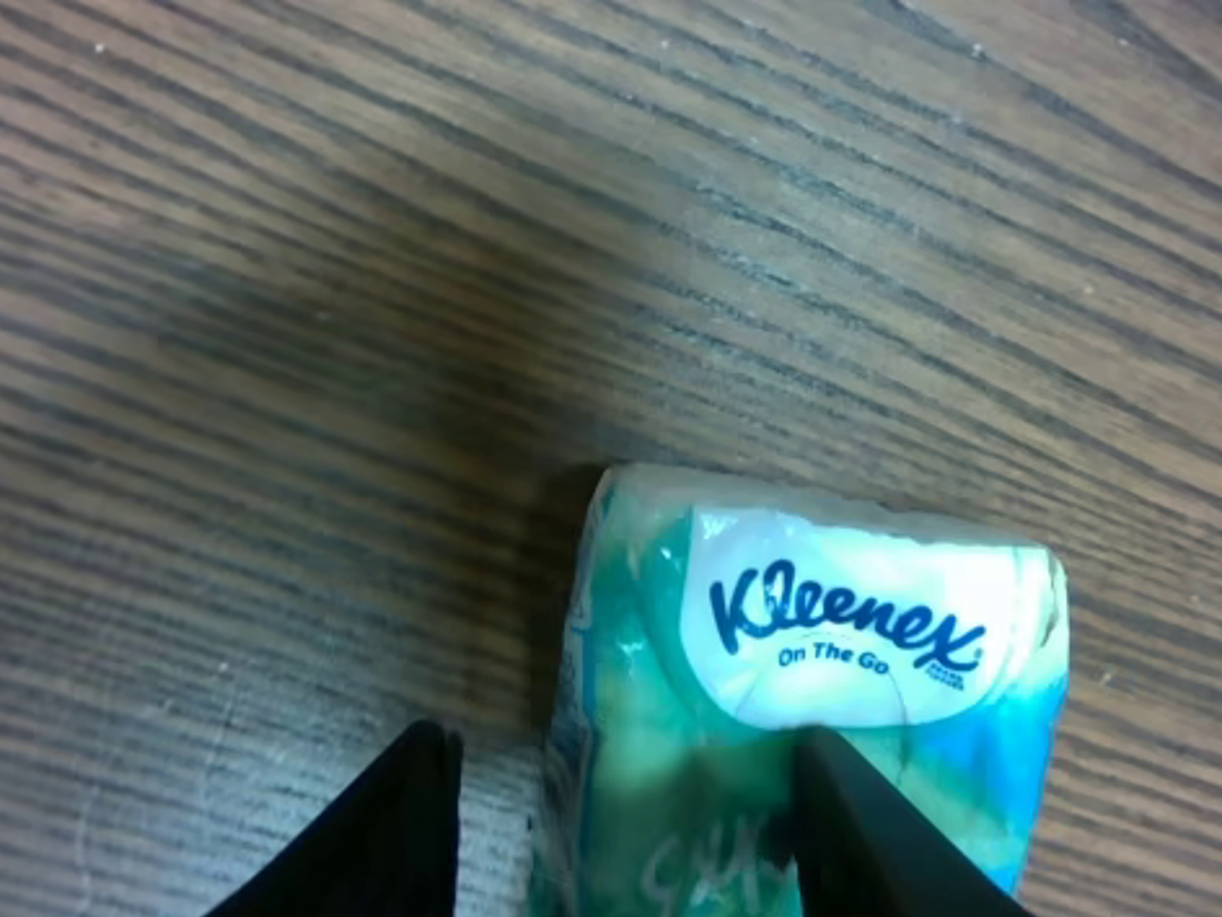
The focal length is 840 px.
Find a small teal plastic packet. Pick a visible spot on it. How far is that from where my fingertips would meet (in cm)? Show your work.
Where the fingertips would meet: at (646, 771), depth ≈ 9.5 cm
Small teal plastic packet: at (785, 607), depth ≈ 8.5 cm
Ahead = object depth − fingertip depth = 8.5 − 9.5 = -1.0 cm
Right of the fingertips ≈ 1.4 cm
Down from the fingertips ≈ -2.0 cm
Distance = √(ahead² + right² + down²) = √((-1.0)² + 1.4² + (-2.0)²) = 2.6 cm
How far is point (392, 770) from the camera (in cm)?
7.9
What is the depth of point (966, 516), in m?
0.111
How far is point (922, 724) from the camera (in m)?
0.088
